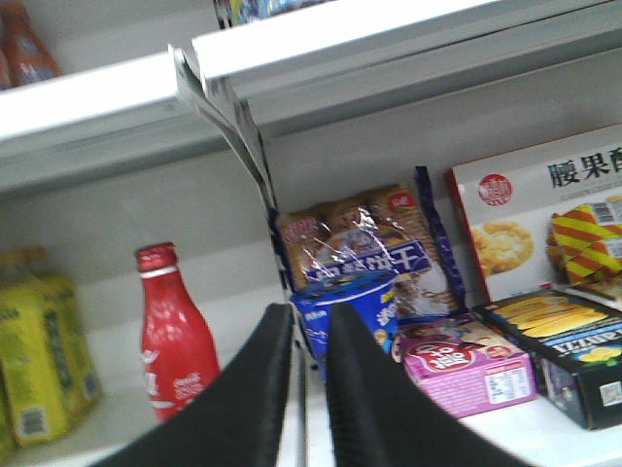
From the camera, how far is the point at (x=120, y=339)? Give it in m. A rough figure will do.
Looks like 0.64 meters.

In this picture, how far from the camera is the point at (x=339, y=254)? Give it in m. A rough figure will do.
Maybe 0.56 meters.

Is the separation between the point at (x=569, y=258) and the camera under 0.39 meters? Return a boolean.
False

Is the camera closer to the point at (x=419, y=112) than to the point at (x=600, y=275)? Return a boolean.
False

What's the length of the vector from the point at (x=120, y=339) to the point at (x=419, y=112)? Give it in m. A rough figure will do.
About 0.50 meters apart.

